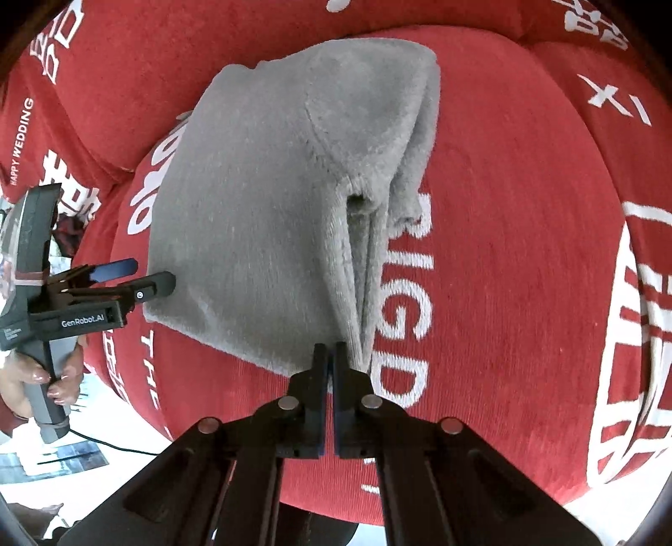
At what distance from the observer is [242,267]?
0.153 meters

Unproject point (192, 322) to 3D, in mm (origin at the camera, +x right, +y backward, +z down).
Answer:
(-97, -168, 26)

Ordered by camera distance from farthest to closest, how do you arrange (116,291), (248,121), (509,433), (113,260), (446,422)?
(113,260)
(248,121)
(116,291)
(509,433)
(446,422)

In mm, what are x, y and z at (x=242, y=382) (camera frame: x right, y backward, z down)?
(-61, -169, 68)

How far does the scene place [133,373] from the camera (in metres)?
0.265

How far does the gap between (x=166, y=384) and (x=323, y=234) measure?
227 millimetres

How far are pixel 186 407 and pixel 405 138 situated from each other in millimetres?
273

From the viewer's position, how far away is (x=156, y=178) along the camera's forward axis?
314 mm

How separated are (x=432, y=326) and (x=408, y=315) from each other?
0.047ft

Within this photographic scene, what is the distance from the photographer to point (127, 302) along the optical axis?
0.138m

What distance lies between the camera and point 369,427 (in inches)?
2.74

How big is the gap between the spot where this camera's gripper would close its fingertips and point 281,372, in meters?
0.031

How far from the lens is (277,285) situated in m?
0.141

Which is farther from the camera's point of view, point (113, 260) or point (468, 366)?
point (113, 260)

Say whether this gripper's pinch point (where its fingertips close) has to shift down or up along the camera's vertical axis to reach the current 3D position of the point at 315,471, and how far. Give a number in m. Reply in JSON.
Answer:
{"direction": "down", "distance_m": 0.094}

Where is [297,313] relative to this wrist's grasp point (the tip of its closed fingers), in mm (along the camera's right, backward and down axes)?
(-17, -4, -22)

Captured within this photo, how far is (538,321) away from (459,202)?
8.0cm

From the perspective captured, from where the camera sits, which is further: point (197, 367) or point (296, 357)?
point (197, 367)

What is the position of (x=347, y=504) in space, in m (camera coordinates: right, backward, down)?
(0.014, -0.142, 0.161)

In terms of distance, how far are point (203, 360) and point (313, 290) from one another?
125mm

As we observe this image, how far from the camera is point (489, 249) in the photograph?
0.392 ft

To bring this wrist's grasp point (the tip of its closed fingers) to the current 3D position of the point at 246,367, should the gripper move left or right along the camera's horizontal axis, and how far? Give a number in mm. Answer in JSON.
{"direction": "left", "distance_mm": 58}

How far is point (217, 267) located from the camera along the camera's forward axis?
0.163 meters

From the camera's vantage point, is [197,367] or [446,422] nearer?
[446,422]

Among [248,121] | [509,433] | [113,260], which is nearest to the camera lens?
[509,433]

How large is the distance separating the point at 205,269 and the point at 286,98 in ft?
0.453

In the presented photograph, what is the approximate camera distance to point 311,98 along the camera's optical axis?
141 millimetres
